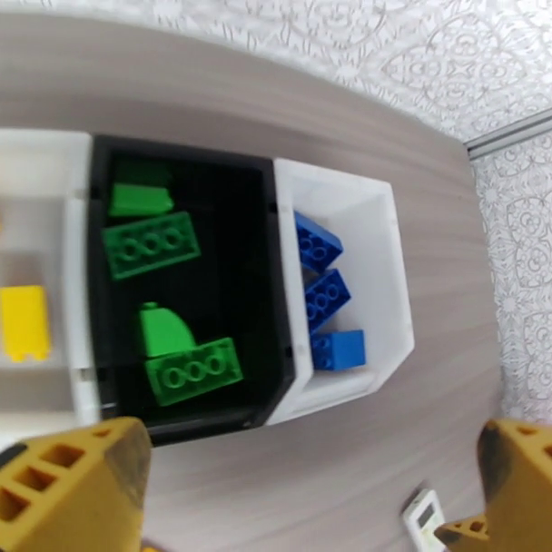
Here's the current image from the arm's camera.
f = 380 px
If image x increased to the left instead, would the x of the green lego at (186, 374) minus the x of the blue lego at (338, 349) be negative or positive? Positive.
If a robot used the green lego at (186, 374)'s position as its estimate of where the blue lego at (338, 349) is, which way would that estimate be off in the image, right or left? Left.
